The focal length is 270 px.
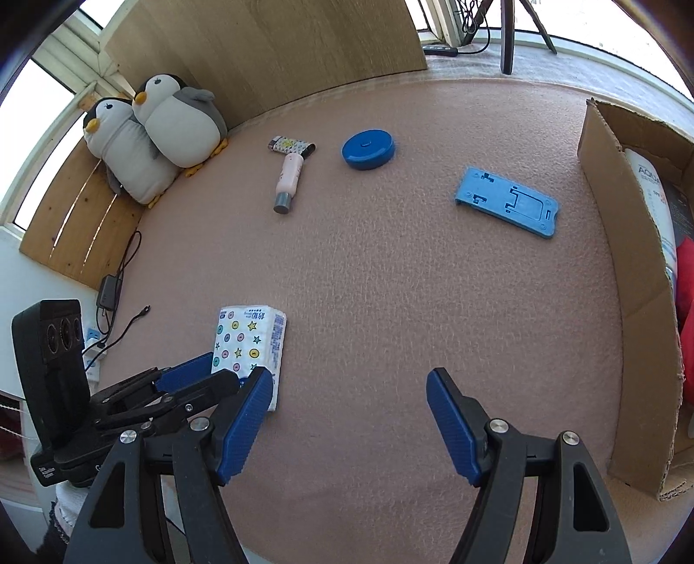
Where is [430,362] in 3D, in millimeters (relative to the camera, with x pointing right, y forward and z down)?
(49, 151, 36)

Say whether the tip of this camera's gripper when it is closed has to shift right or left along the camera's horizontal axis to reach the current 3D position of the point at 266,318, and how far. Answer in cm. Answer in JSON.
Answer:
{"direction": "left", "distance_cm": 5.6}

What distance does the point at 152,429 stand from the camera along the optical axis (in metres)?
0.096

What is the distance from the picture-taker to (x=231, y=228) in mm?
272

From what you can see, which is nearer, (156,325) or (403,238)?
(403,238)

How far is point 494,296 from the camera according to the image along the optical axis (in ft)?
0.485

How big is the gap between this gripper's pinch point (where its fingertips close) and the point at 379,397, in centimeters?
3.9

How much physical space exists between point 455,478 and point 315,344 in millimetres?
128

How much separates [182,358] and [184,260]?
5.18 inches

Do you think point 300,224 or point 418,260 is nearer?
point 418,260

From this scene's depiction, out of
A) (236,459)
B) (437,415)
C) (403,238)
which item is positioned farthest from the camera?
(403,238)

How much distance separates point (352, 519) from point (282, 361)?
0.413 ft

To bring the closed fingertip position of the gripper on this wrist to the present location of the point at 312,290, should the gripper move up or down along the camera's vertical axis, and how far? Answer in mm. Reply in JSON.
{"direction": "up", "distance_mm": 44}

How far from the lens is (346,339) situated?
0.177 metres

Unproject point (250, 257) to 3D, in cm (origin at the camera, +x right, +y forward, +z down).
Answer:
(-9.4, 24.2, -4.2)

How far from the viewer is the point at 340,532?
13.1 cm

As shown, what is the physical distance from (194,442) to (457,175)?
23.0 centimetres

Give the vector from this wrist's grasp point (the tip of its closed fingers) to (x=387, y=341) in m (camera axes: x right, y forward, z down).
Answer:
(0.023, 0.037, -0.011)

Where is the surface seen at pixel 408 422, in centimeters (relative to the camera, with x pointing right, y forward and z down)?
(3.5, 14.4, 7.2)

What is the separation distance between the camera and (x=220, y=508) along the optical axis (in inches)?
1.69

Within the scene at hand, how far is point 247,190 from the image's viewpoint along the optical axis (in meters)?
0.287

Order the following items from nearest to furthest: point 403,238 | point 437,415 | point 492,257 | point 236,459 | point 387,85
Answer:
point 236,459 → point 437,415 → point 492,257 → point 403,238 → point 387,85

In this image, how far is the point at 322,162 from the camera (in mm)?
249

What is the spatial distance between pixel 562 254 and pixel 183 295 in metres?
0.365

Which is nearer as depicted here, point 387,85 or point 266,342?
point 266,342

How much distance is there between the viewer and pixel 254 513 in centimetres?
15.6

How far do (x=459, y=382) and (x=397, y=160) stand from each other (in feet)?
0.613
